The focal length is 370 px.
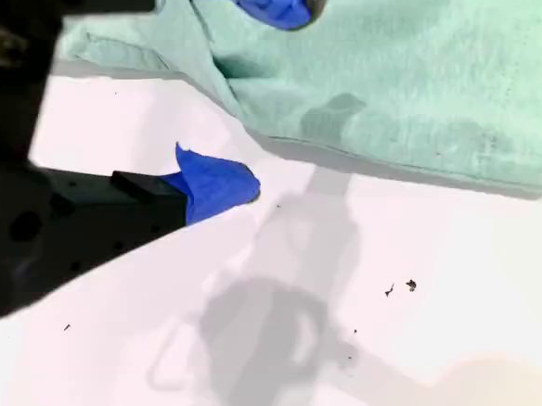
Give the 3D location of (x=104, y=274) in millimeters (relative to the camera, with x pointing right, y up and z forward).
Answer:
(-91, -39, 198)

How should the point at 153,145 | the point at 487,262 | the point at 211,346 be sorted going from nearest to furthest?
1. the point at 487,262
2. the point at 211,346
3. the point at 153,145

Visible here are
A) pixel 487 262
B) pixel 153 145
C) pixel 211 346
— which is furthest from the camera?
pixel 153 145

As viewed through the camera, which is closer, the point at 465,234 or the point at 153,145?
the point at 465,234

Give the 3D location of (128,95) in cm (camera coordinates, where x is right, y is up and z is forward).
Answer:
(-9.3, 7.1, 23.9)

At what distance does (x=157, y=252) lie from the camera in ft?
0.596

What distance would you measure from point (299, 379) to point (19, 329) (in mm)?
195

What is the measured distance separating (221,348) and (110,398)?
0.069 m

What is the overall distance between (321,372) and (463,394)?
4.4 centimetres

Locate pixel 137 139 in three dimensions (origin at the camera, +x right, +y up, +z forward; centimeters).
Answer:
(-8.0, 3.8, 21.9)

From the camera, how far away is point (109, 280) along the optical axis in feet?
0.639

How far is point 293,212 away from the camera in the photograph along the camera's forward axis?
14.8 centimetres

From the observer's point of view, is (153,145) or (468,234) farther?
(153,145)

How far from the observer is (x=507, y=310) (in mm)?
103

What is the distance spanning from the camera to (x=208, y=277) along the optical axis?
16.1cm

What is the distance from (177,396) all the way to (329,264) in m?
0.087

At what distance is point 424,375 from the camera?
109mm

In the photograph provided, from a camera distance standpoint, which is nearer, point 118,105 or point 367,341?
point 367,341

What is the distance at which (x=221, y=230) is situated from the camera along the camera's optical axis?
0.165m

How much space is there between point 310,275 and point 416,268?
3.8 cm

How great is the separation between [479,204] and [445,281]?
0.087 feet

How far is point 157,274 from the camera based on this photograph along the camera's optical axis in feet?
0.581

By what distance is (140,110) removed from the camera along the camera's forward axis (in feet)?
0.743
